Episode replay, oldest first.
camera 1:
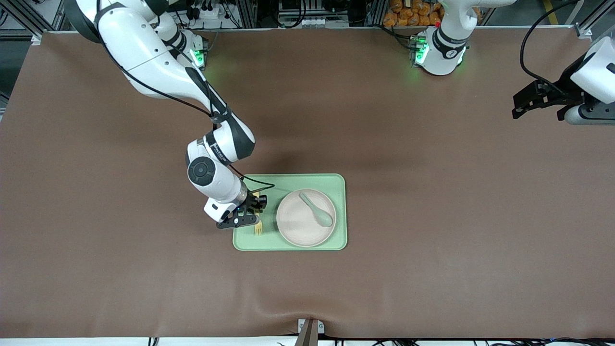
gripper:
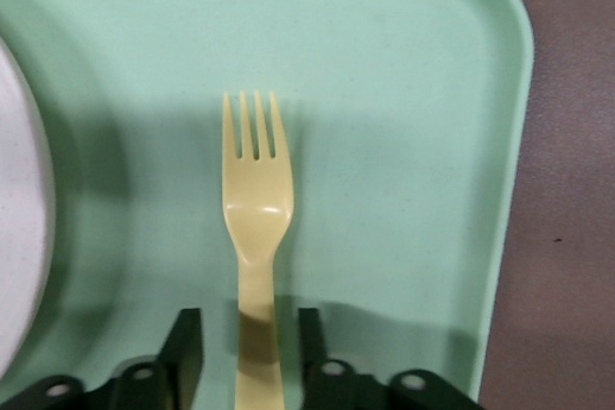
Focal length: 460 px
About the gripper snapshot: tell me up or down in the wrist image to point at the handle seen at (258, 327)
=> up
